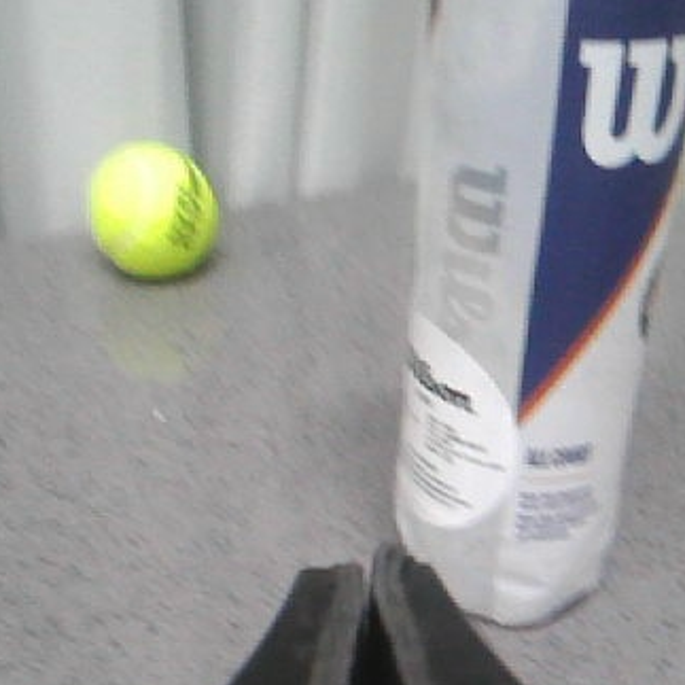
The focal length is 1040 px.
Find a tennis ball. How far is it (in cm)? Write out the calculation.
Location: (153, 204)
Edges: (153, 143), (153, 276)
Size in pixels = 276 - 143 = 133 px
True size ≈ 6.8 cm
Depth = focal length * true size / size in pixels = 1040 * 6.8 / 133 = 53.2 cm
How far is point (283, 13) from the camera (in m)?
0.595
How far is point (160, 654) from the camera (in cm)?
33.1
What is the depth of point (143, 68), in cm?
57.1
